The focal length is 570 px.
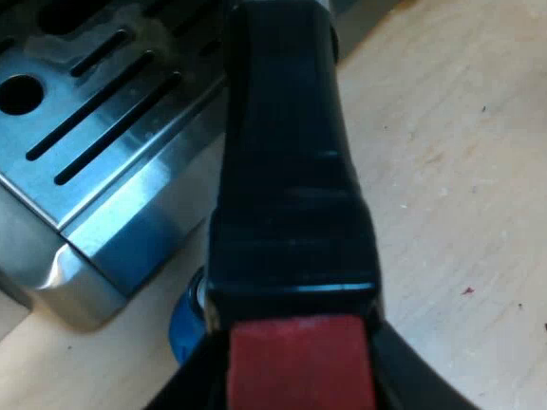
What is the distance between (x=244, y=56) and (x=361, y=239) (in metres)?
0.047

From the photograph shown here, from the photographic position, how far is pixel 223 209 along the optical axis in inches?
3.55

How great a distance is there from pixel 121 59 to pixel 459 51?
18.6cm

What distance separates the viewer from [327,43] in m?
0.117

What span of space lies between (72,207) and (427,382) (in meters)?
0.165

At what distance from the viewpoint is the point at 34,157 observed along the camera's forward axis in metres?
0.227

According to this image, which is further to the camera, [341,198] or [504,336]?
[504,336]

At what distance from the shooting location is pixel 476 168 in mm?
293

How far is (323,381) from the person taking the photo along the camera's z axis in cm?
8.0

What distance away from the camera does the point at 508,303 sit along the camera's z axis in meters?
0.264

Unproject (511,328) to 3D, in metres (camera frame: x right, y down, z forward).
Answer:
(0.107, 0.056, 0.259)

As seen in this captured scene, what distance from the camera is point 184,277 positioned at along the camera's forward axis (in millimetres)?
264

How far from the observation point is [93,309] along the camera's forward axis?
0.752 ft

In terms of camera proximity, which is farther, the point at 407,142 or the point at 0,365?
the point at 407,142

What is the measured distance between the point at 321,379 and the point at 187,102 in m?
0.176

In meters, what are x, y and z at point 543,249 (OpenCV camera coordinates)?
(0.129, 0.021, 0.275)
